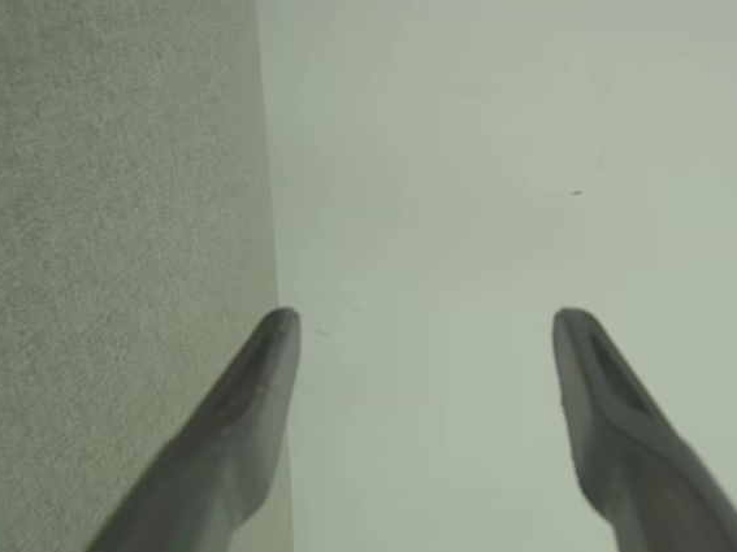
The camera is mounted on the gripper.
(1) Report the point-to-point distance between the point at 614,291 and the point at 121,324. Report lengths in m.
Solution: That's roughly 0.502 m.
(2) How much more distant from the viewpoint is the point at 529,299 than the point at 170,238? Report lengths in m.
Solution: It's 0.373 m deeper.
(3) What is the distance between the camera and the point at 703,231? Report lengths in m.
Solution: Depth: 0.558 m.
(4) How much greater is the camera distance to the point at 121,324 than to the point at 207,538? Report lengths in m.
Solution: That's about 0.143 m.
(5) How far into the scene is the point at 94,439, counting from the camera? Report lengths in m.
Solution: I'd estimate 0.204 m.
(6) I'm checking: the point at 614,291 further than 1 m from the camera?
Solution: no
